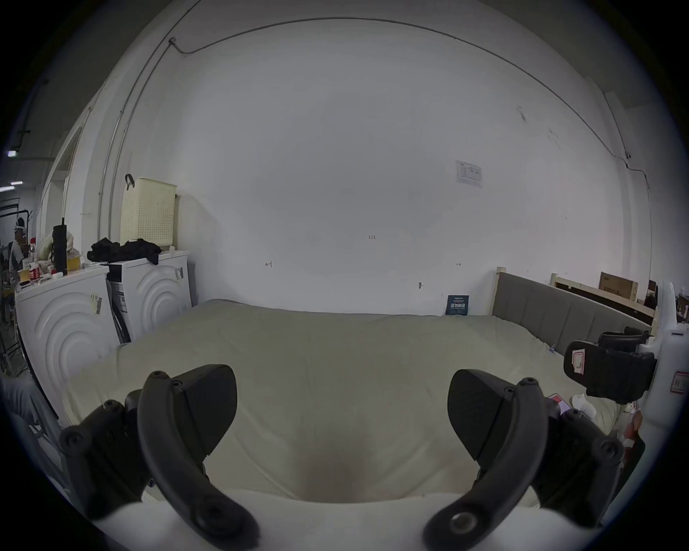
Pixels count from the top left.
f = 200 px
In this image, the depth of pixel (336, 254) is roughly 122 centimeters.
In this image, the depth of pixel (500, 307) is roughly 109 centimeters.
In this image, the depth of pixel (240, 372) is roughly 56 centimeters.
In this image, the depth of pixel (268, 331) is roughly 87 centimeters.
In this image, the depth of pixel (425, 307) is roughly 127 centimeters.
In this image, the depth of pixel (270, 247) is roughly 122 centimeters.
